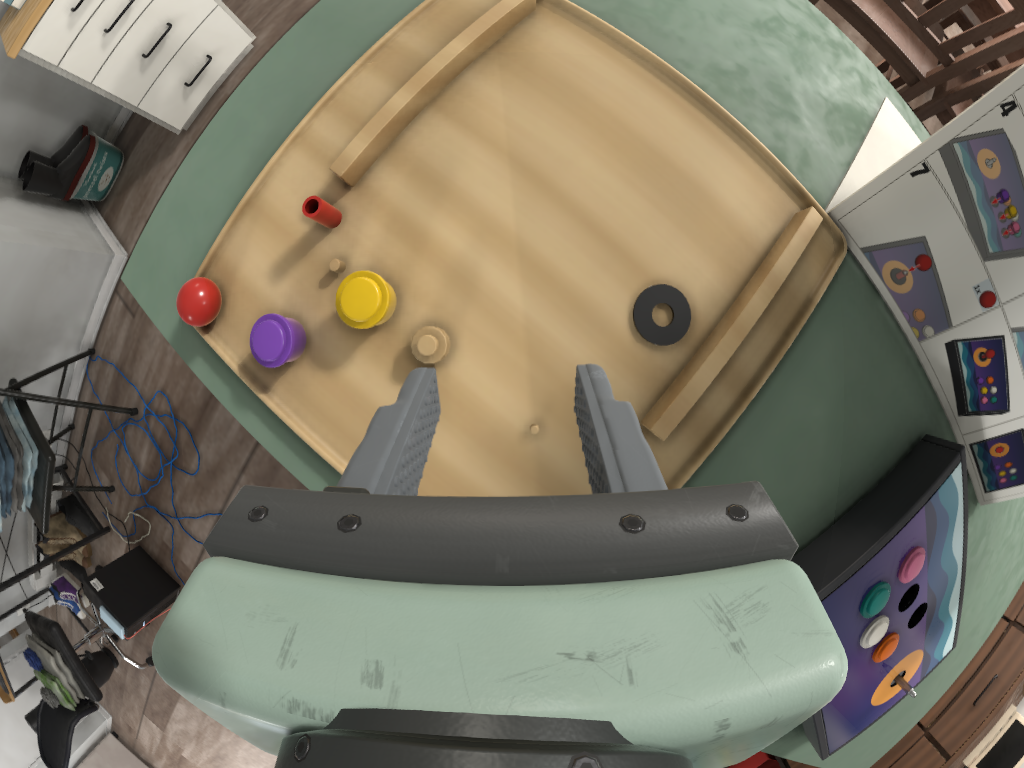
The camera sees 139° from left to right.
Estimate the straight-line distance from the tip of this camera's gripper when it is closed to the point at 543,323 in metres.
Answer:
0.097

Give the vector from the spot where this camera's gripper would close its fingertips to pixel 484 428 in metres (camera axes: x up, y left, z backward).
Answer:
(-0.026, 0.015, -0.095)

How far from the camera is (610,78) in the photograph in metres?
0.229

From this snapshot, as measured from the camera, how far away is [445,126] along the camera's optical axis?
0.236 metres

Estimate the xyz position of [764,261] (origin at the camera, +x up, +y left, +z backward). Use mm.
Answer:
(81, -168, -239)

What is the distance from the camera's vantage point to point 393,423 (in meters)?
0.123

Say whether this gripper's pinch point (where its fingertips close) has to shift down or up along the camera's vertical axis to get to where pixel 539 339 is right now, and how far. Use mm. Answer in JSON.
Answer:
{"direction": "up", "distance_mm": 28}

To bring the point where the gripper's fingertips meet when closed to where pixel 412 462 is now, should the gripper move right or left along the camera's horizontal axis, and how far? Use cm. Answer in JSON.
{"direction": "left", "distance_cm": 2.7}

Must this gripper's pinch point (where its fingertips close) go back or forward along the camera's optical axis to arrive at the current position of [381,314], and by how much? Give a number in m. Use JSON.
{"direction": "forward", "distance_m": 0.063}

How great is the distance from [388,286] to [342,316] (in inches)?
1.30

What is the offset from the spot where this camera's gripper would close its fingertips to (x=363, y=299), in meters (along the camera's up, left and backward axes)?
(0.049, 0.080, -0.058)

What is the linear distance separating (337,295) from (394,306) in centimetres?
3.6

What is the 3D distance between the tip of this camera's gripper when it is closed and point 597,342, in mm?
106

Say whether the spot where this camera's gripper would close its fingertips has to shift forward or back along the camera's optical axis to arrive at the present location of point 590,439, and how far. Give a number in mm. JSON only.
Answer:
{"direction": "back", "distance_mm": 40}

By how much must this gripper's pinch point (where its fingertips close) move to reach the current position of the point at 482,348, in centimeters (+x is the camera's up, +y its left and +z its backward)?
(2.3, 1.6, -8.9)

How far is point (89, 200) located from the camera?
0.998 meters

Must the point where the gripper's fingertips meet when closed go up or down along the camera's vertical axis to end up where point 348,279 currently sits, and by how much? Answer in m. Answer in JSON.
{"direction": "up", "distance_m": 0.062}

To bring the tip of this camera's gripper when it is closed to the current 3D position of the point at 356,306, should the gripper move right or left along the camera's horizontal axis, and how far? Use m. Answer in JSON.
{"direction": "left", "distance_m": 0.085}

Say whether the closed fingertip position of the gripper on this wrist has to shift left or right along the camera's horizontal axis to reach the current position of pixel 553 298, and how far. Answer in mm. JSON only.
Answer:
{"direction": "right", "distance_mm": 27}

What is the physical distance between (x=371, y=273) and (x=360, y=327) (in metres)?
0.031
